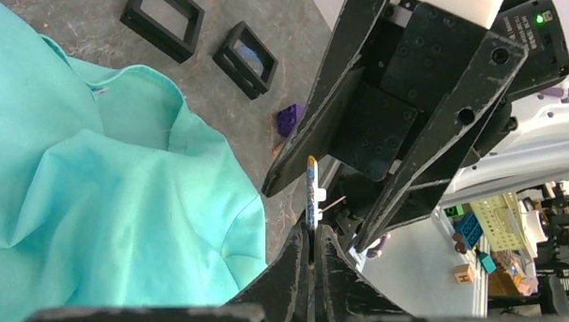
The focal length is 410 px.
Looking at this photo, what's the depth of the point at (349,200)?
55.3cm
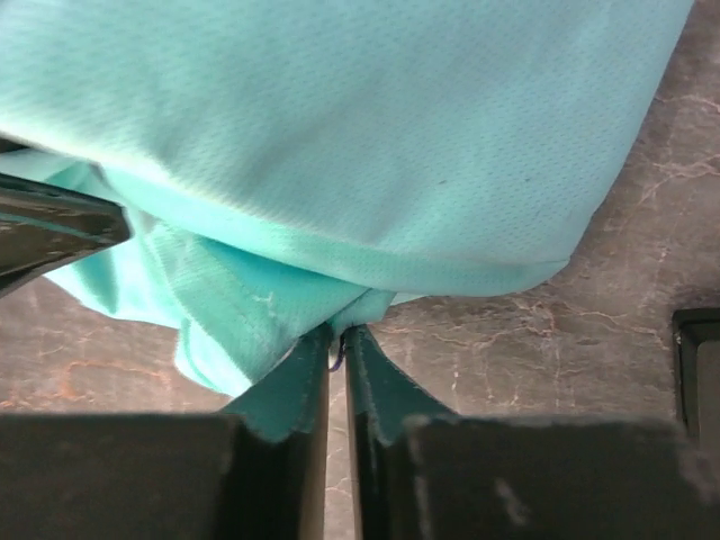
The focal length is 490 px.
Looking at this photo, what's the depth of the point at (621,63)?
11.0cm
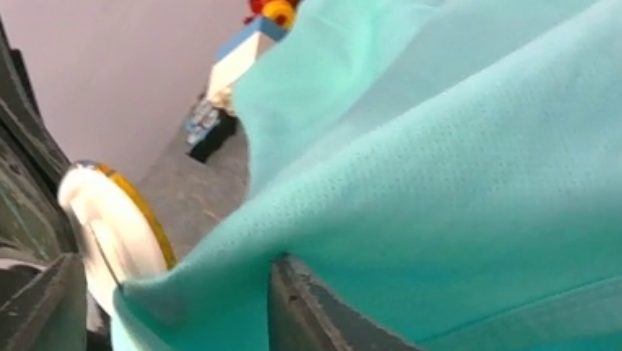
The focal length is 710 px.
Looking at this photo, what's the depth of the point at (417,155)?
15.2cm
